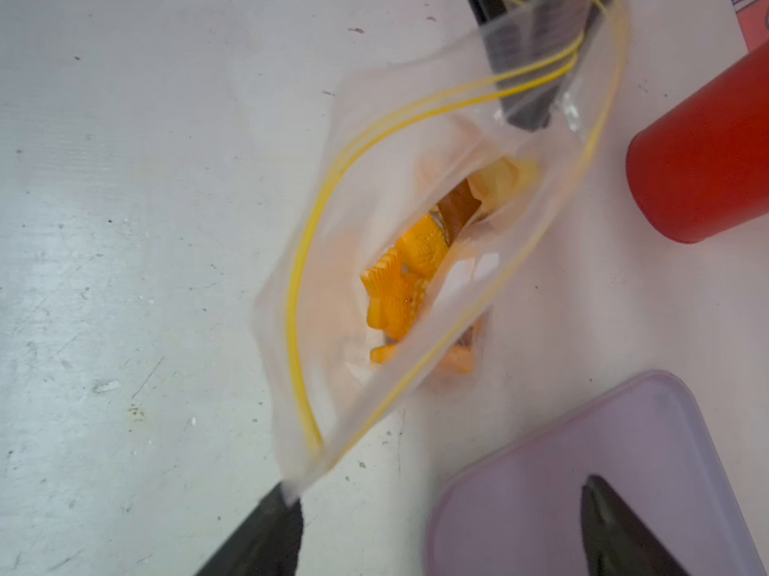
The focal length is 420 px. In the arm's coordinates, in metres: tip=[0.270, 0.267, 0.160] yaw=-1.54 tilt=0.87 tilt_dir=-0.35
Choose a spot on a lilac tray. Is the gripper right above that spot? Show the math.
Lilac tray: at (504, 558)
Where the gripper would land: (339, 453)
Error right in the picture ≈ 0.101 m
Error up in the picture ≈ -0.055 m
Picture right, in the arm's axes = (cos(yaw), sin(yaw)) = (cos(-1.54), sin(-1.54)) = (0.031, -1.000)
Picture up, in the arm's axes = (-sin(yaw), cos(yaw)) = (1.000, 0.031)
Move = error right × picture right + error up × picture up = 0.101 × (0.031, -1.000) + (-0.055) × (1.000, 0.031) = (-0.052, -0.103) m
Target = tip + move = (0.270, 0.267) + (-0.052, -0.103) = (0.218, 0.164) m
Distance to move = √((-0.052)² + (-0.103)²) = 0.115 m
Lined up (within 0.02 m)? 0.115 ≥ 0.02, so no
